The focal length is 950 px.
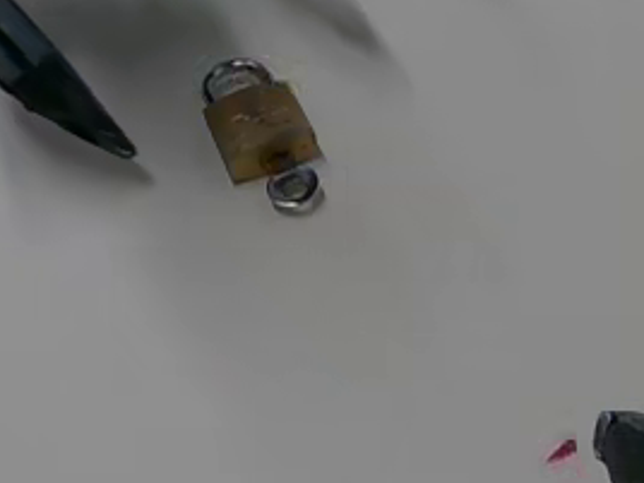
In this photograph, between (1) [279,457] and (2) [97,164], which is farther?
(2) [97,164]

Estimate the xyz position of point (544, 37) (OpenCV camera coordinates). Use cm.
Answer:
(5.6, -5.2, 26.3)

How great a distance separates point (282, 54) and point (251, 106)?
0.029 m

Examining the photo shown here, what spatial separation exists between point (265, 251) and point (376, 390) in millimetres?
47

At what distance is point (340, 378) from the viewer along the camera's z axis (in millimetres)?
198

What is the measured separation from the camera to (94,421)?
19.6 centimetres

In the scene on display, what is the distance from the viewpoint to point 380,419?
19.0cm

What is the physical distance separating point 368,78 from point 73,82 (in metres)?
0.077

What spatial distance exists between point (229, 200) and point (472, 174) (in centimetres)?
5.8

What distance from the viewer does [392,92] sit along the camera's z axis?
256mm

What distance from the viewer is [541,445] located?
18.2 cm

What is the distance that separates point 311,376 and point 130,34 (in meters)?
0.134

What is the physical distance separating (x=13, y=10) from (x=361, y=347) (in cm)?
12.8

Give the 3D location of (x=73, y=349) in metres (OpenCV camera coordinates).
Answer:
(-0.056, 0.024, 0.209)

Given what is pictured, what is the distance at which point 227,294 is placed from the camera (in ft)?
0.710

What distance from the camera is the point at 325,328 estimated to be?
0.207 metres

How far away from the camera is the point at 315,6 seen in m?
0.283

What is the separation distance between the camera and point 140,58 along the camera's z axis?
0.276 meters

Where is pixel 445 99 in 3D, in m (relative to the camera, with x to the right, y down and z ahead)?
(0.030, -0.035, 0.251)

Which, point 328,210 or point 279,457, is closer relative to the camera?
point 279,457
